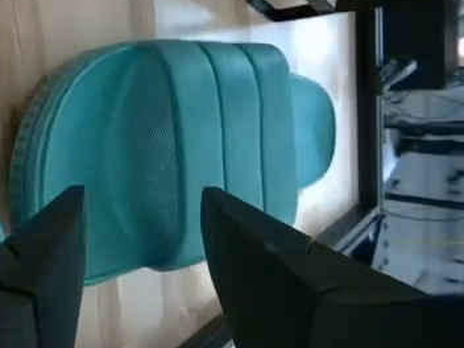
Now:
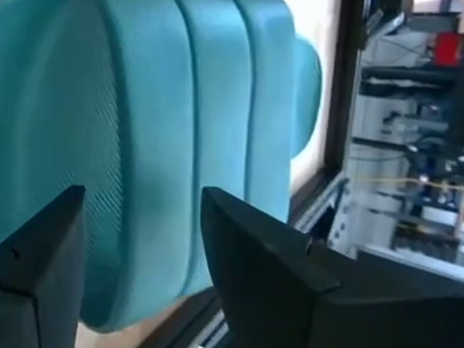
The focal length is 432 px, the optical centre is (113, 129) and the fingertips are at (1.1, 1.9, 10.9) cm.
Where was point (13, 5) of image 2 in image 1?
[105, 61]
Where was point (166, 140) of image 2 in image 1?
[205, 153]
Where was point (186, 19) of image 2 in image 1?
[212, 63]
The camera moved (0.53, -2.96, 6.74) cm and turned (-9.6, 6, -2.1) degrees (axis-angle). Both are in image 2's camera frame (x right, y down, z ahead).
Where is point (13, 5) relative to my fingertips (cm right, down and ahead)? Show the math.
Same point in image 1: (105, 61)
Lens distortion: small
With the camera's turn undone = (105, 61) rotated by (9.6, -6, 2.1) degrees = (62, -18)
Parallax in x = 62 − 13 = 49 px
Pixels from centre = 62 − 113 = -51 px
Depth = (focal length × move right − pixels from centre × move ahead) / parallax = (432 × 0.53 − (-51) × 6.74) / 49 = (228.96 − (-343.74)) / 49 = 572.7 / 49 = 11.7 cm
Right of the camera = (x − centre x) × depth / focal length = (13 − 113) × 11.7 / 432 = -2.7 cm
Down from the camera = (y − centre y) × depth / focal length = (5 − 129) × 11.7 / 432 = -3.4 cm
From the fingertips = (right, down, depth) − fingertips = (-2.7, -3.4, 11.7) − (1.1, 1.9, 10.9) = (-3.8, -5.3, 0.8) cm
Between the fingers? no
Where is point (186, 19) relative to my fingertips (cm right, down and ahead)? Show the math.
Same point in image 1: (212, 63)
Lens distortion: small
With the camera's turn undone = (212, 63) rotated by (9.6, -6, 2.1) degrees = (172, -9)
Parallax in y = -9 − 19 = -28 px
Pixels from centre = -9 − 129 = -138 px
Depth = (focal length × move down − pixels from centre × move ahead) / parallax = (432 × (-2.96) − (-138) × 6.74) / (-28) = (-1278.72 − (-930.12)) / (-28) = -348.6 / (-28) = 12.5 cm
Right of the camera = (x − centre x) × depth / focal length = (186 − 113) × 12.5 / 432 = 2.1 cm
Down from the camera = (y − centre y) × depth / focal length = (19 − 129) × 12.5 / 432 = -3.2 cm
From the fingertips = (right, down, depth) − fingertips = (2.1, -3.2, 12.5) − (1.1, 1.9, 10.9) = (1.0, -5.1, 1.6) cm
Between the fingers? no
